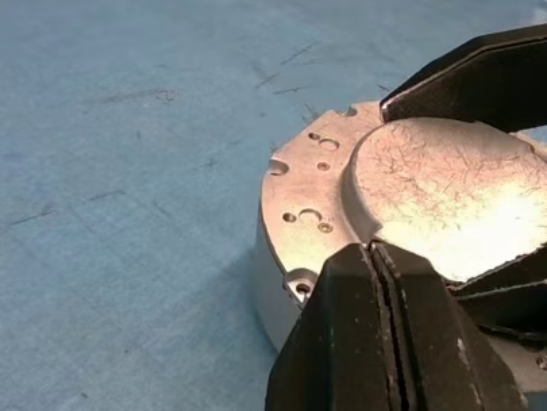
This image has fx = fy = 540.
Query: Let me know the depth of the spot at (x=232, y=195).
Result: 17.6 cm
Query: does the spot at (x=122, y=88) sit closer to the lens than the spot at (x=169, y=350) does
Answer yes or no.
Result: no
Query: Is the spot at (x=181, y=239) nearer the camera than the spot at (x=451, y=204) is? Answer yes or no.
Result: no
Query: Which has the larger distance to the camera, the spot at (x=196, y=231) or the spot at (x=442, y=199)?
Result: the spot at (x=196, y=231)
Query: If you measured straight from the spot at (x=169, y=350) to the spot at (x=122, y=88) with a ruler, what would you get?
Result: 12.8 cm
Query: What's the length of the vector from the spot at (x=442, y=199) to the spot at (x=196, y=231)?
Result: 7.4 cm
